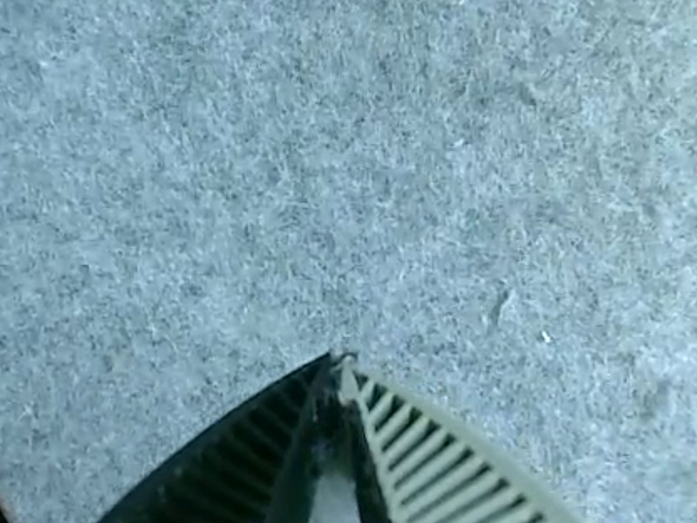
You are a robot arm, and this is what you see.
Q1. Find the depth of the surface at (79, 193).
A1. 19.4cm.

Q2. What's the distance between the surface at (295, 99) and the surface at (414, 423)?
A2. 10.3cm.

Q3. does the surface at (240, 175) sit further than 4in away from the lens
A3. Yep.

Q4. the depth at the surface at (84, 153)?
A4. 19.2cm.

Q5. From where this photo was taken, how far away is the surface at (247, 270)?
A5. 19.6cm.

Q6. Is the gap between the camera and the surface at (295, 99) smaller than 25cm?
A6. Yep.

